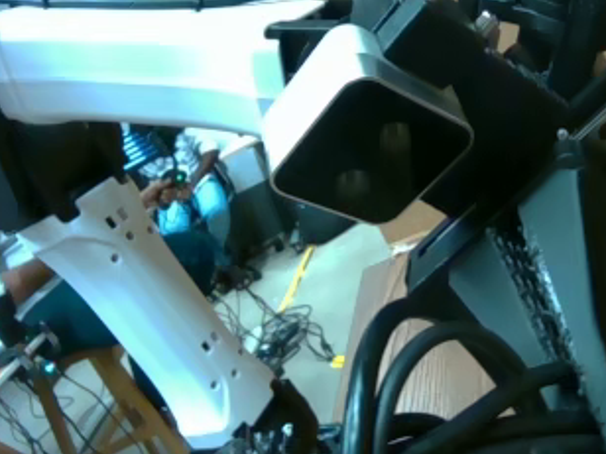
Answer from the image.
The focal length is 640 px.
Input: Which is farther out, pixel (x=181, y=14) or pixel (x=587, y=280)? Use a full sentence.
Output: Of pixel (x=181, y=14) and pixel (x=587, y=280), the one with the larger depth is pixel (x=181, y=14).
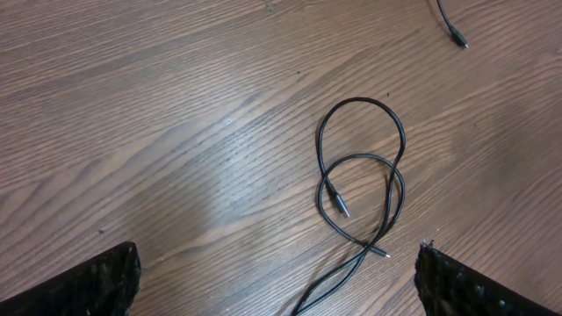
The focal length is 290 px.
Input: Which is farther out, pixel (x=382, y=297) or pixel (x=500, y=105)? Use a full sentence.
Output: Of pixel (x=382, y=297) and pixel (x=500, y=105), the one with the larger depth is pixel (x=500, y=105).
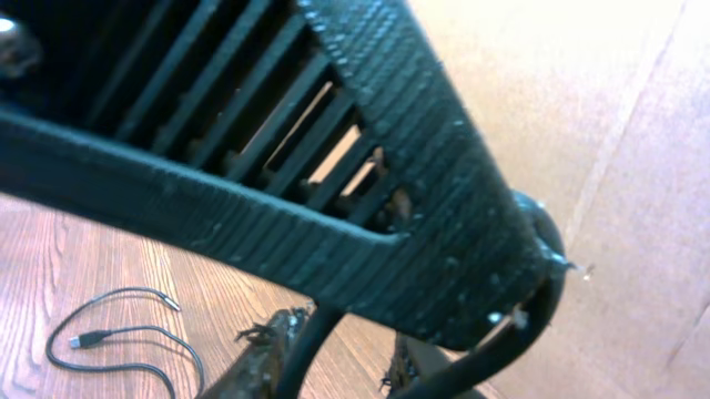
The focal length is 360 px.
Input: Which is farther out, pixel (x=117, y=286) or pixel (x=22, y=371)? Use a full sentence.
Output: Of pixel (x=117, y=286) and pixel (x=22, y=371), the one with the larger depth is pixel (x=117, y=286).
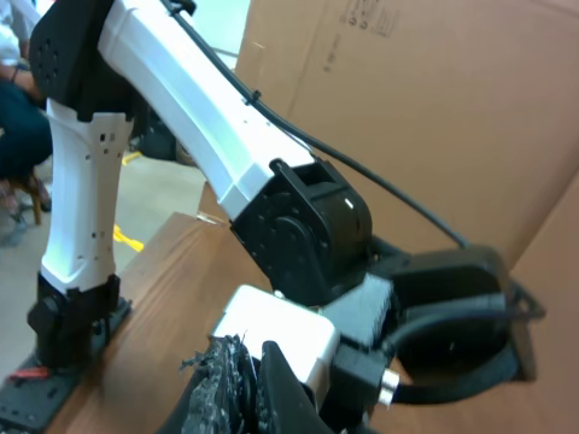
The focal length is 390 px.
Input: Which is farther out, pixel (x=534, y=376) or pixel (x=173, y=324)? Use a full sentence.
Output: Of pixel (x=534, y=376) and pixel (x=173, y=324), the one with the larger depth is pixel (x=173, y=324).
